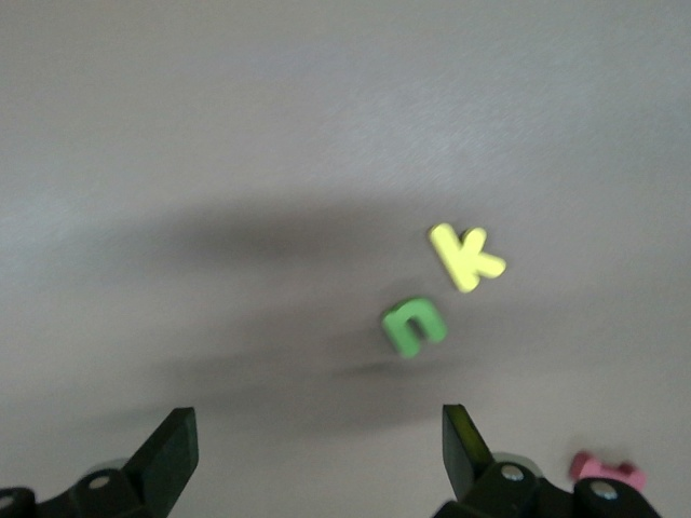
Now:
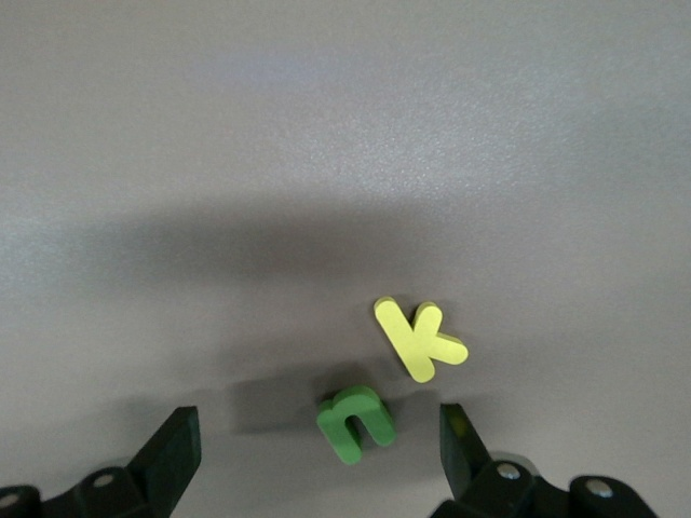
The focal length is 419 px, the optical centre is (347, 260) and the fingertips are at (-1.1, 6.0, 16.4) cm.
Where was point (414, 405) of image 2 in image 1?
[460, 311]
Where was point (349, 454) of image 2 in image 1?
[409, 348]
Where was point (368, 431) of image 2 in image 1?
[425, 327]
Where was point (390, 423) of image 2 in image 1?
[442, 322]
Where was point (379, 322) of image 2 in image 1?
[434, 244]
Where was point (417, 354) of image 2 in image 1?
[464, 268]
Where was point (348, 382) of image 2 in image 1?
[408, 292]
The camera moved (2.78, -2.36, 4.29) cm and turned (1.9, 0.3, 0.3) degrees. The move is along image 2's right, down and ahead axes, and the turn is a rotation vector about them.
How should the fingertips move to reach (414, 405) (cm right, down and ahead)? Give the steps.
Match in image 1: (460, 311)
Lens distortion: small
With the camera's turn undone = (460, 311) rotated by (-1.9, -0.3, -0.3) degrees = (458, 324)
Parallax in y = 324 - 405 = -81 px
Pixels from centre = 324 - 260 = 64 px
Depth = (focal length · move down - pixels from centre · move ahead) / parallax = (419 · (-2.36) - 64 · 4.29) / (-81) = (-988.84 - 274.56) / (-81) = -1263.4 / (-81) = 15.6 cm
Right of the camera = (x - centre x) · depth / focal length = (414 - 347) · 15.6 / 419 = 2.5 cm
Down from the camera = (y - centre y) · depth / focal length = (405 - 260) · 15.6 / 419 = 5.4 cm
From the fingertips = (right, down, depth) - fingertips = (2.5, 5.4, 15.6) - (-1.1, 6.0, 16.4) = (3.6, -0.6, -0.8) cm
Would closing now pinch that exact spot? maybe
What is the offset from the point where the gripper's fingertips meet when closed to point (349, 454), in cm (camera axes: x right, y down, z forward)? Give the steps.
Match in image 1: (409, 348)
Lens distortion: small
With the camera's turn undone = (409, 348) rotated by (-1.9, -0.3, -0.3) degrees = (408, 362)
Parallax in y = 362 - 454 = -92 px
Pixels from centre = 362 - 260 = 102 px
Depth = (focal length · move down - pixels from centre · move ahead) / parallax = (419 · (-2.36) - 102 · 4.29) / (-92) = (-988.84 - 437.58) / (-92) = -1426.42 / (-92) = 15.5 cm
Right of the camera = (x - centre x) · depth / focal length = (349 - 347) · 15.5 / 419 = 0.1 cm
Down from the camera = (y - centre y) · depth / focal length = (454 - 260) · 15.5 / 419 = 7.2 cm
From the fingertips = (right, down, depth) - fingertips = (0.1, 7.2, 15.5) - (-1.1, 6.0, 16.4) = (1.2, 1.2, -0.9) cm
Would closing now pinch that exact spot? maybe
